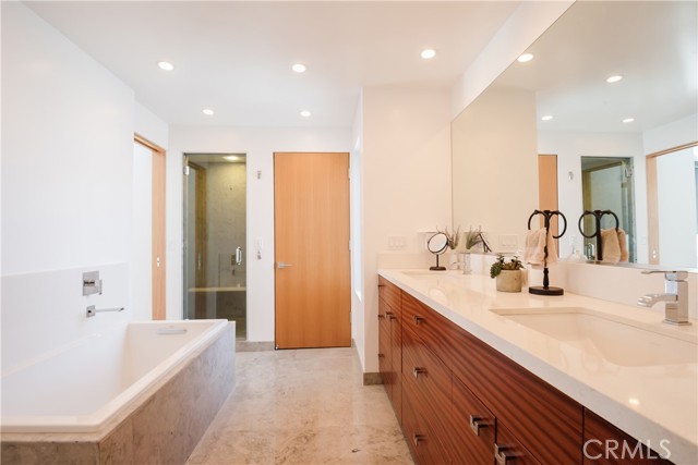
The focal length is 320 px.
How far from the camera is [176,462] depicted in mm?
1541

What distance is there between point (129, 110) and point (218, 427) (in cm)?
245

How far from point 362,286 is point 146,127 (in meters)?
2.47

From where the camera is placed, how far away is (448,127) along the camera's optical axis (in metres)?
2.62

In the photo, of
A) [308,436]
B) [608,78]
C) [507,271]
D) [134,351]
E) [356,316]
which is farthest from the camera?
[356,316]

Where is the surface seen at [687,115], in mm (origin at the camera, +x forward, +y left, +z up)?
(946, -991, 341)

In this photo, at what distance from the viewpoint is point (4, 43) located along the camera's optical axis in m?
1.56

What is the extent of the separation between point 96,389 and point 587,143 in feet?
9.53

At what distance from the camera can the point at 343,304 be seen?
3.50 metres

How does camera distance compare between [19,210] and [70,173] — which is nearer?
[19,210]

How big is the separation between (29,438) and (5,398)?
0.68 meters

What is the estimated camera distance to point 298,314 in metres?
3.47

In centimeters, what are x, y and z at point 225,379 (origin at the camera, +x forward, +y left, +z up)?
(230, 88, -105)

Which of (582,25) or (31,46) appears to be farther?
(31,46)

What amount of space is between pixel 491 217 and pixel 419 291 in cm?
98

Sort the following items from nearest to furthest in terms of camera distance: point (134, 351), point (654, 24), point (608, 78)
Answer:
point (654, 24)
point (608, 78)
point (134, 351)

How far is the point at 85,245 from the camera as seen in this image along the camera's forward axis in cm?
208

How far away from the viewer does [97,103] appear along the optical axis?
222 cm

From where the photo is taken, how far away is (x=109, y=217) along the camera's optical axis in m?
2.32

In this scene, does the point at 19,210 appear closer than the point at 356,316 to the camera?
Yes

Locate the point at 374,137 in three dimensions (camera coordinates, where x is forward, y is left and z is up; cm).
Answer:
(256, -20, 75)

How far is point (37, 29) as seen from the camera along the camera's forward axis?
5.68ft

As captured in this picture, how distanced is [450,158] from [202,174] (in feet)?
8.65
